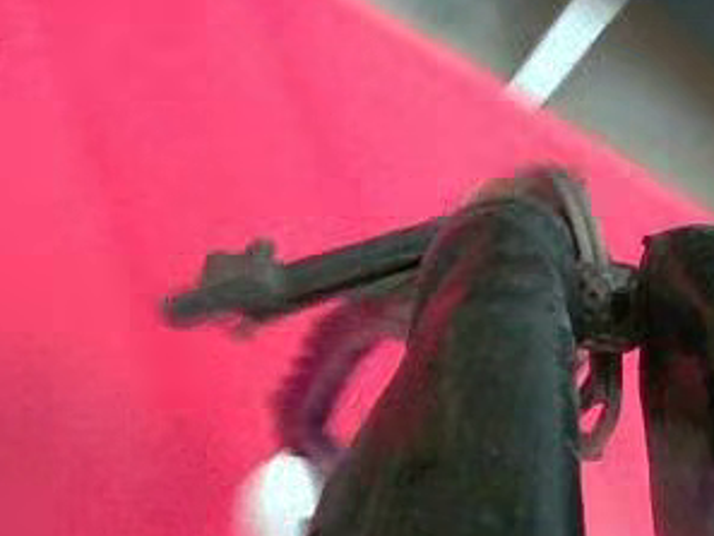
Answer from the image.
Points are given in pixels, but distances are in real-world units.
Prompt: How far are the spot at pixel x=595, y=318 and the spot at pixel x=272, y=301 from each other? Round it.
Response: ~2 inches

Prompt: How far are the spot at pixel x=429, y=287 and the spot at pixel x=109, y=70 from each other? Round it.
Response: ~6 inches

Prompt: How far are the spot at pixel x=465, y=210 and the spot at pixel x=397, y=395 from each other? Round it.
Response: ~1 inch

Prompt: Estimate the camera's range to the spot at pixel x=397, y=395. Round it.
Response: ~3 inches

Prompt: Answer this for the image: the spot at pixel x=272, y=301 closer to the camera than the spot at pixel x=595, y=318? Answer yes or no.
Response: No

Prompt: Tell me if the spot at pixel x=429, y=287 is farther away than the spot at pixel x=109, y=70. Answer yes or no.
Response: No

